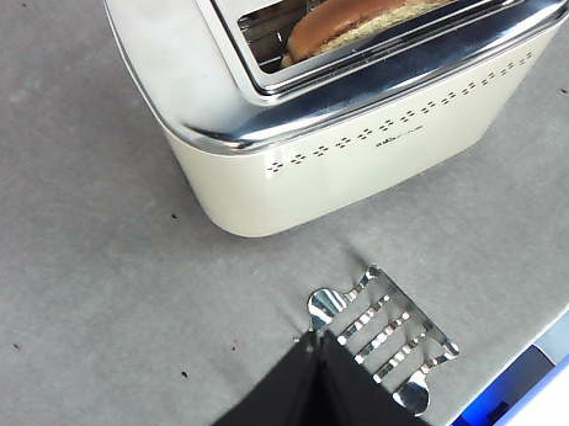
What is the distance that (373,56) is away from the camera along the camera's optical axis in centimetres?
28.4

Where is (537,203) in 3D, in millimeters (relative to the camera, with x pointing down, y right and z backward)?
(-8, 206, -447)

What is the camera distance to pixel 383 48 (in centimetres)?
28.5

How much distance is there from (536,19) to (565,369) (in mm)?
264

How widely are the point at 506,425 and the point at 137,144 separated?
361 mm

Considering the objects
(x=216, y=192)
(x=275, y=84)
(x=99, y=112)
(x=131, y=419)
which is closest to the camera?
(x=275, y=84)

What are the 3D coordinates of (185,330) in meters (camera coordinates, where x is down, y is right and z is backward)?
(0.088, -0.074, -0.421)

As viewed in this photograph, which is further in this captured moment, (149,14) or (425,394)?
(425,394)

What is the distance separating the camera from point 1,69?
494 mm

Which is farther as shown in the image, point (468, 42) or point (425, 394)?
point (425, 394)

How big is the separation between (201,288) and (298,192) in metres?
0.125

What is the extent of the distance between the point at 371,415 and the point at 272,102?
21.0cm

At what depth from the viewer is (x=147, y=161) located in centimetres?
46.5

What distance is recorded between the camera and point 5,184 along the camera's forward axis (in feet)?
1.509

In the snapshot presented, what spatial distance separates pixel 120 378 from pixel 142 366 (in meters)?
0.017

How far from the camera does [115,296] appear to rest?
1.410 feet

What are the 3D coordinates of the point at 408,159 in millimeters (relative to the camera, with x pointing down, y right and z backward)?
(-38, 87, -392)

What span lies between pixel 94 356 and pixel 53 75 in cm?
23.9

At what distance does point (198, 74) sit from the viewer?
283mm

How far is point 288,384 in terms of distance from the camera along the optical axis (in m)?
0.099

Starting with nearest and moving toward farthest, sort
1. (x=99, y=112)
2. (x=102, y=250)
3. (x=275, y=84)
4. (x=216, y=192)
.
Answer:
(x=275, y=84), (x=216, y=192), (x=102, y=250), (x=99, y=112)

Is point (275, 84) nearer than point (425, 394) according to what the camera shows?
Yes

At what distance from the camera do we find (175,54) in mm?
287
